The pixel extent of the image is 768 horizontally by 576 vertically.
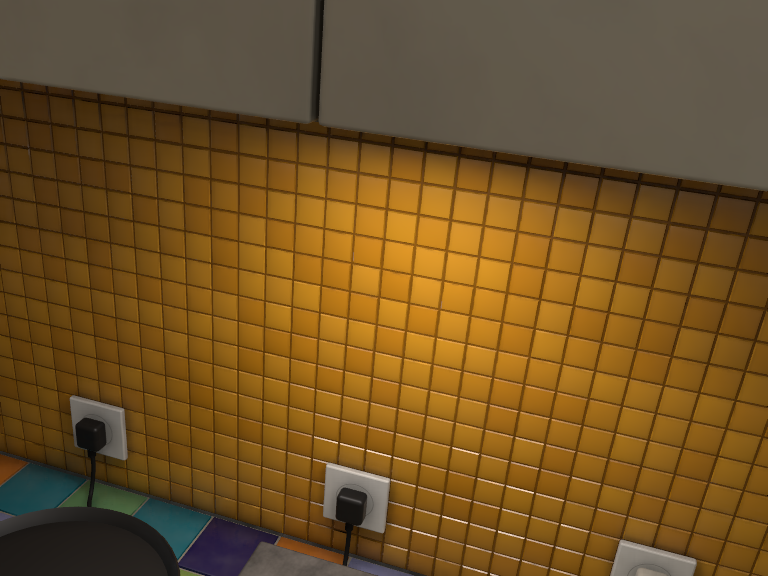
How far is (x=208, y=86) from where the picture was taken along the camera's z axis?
1.325 ft

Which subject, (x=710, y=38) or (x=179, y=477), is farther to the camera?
(x=179, y=477)

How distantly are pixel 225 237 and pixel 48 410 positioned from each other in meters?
0.42

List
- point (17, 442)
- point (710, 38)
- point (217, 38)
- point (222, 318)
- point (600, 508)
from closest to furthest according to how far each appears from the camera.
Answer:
point (710, 38) < point (217, 38) < point (600, 508) < point (222, 318) < point (17, 442)

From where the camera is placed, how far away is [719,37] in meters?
0.32

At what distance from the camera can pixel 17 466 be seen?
106.2cm

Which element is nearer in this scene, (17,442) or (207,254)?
(207,254)

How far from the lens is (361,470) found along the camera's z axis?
0.90m

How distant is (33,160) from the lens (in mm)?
874

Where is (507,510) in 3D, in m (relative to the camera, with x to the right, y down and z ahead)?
(0.148, 0.267, 0.860)

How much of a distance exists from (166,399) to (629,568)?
2.012ft

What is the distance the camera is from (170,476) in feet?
3.30

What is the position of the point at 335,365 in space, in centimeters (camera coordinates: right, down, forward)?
(-5.8, 9.3, 85.4)

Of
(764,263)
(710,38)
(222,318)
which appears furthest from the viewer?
(222,318)

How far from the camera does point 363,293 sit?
31.90 inches

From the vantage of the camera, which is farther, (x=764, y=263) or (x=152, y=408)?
(x=152, y=408)

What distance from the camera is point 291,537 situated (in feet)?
3.22

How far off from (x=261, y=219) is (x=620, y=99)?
1.746 feet

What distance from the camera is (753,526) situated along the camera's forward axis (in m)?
0.77

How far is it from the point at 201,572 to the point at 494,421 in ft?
1.39

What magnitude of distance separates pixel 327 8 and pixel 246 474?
0.73 meters

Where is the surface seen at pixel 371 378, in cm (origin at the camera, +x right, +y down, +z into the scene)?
(-1.5, 10.7, 84.9)

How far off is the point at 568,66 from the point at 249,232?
0.54 metres
